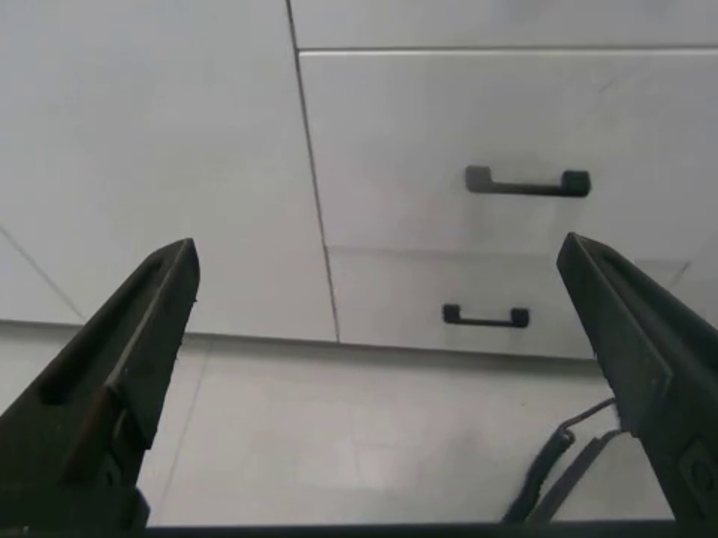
please estimate depth for pixel (334, 301)
Report lengths in millimeters. Tell me briefly.

637 mm from the camera.

Let me know the depth of pixel (66, 387). Report lengths in millimeters. Tell me briefly.

Depth: 81 mm.

What distance is pixel (482, 305) from the camera at (millimeters)? Tell me briefly.

That's 621 mm.

